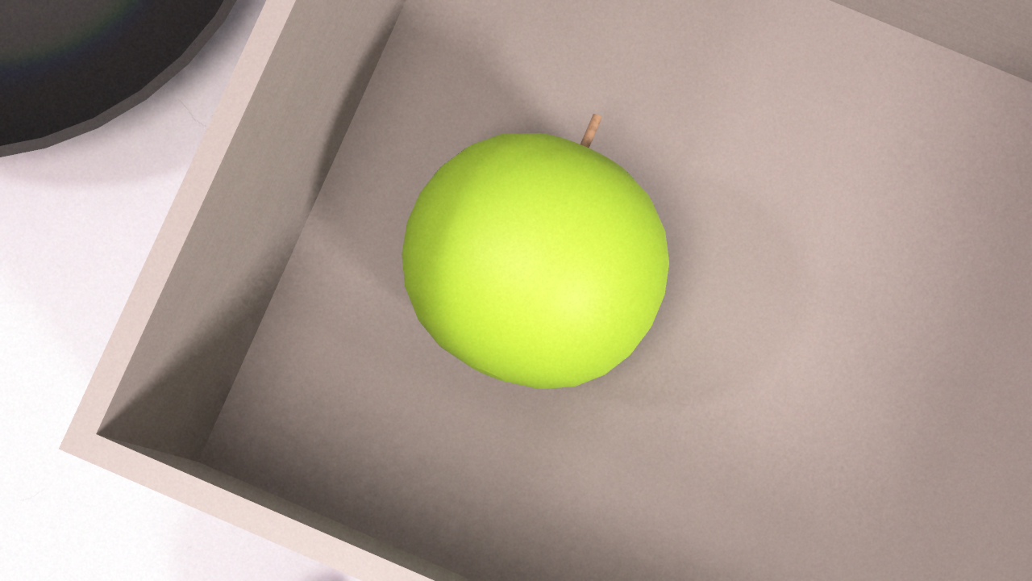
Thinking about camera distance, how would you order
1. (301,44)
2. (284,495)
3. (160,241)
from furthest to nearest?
(284,495), (301,44), (160,241)

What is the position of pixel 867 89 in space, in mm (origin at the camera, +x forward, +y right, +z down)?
(483, 99, -57)

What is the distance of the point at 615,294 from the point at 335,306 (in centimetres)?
9.5

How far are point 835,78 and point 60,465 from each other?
24.0 centimetres

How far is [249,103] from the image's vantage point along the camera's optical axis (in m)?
0.363

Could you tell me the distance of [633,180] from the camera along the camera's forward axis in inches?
17.00

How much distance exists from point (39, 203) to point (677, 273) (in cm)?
17.9

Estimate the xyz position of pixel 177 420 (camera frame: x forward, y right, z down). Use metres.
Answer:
(0.421, -0.083, 0.032)

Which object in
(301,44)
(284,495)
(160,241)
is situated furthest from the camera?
(284,495)

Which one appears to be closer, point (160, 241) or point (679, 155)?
point (160, 241)

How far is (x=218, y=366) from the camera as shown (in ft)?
1.449

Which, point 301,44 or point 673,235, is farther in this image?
point 673,235

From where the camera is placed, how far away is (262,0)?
49.0 cm

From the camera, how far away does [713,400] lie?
1.543 feet

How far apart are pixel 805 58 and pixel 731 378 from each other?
0.305 feet

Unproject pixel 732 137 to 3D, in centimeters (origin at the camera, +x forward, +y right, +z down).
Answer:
(48.1, 6.1, -4.3)

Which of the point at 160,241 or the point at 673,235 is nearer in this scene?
the point at 160,241

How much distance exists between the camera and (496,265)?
0.409 meters

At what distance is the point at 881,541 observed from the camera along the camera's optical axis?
1.525 feet

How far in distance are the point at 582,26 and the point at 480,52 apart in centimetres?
3.0

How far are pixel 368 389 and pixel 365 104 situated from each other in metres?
0.080

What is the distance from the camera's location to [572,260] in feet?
1.341

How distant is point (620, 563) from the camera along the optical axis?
0.464 m
